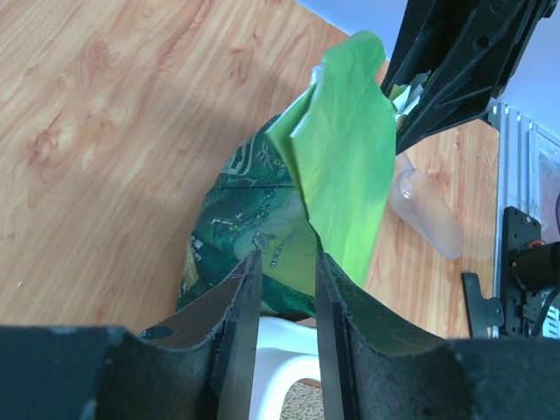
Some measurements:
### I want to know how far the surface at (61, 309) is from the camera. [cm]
Maybe 31.5 cm.

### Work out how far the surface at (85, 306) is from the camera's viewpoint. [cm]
Approximately 32.2 cm.

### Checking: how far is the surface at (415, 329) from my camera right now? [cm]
Around 7.6 cm.

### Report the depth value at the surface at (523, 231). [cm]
The surface at (523, 231) sits about 55.7 cm away.

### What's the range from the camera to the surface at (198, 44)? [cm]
It's 45.5 cm away.

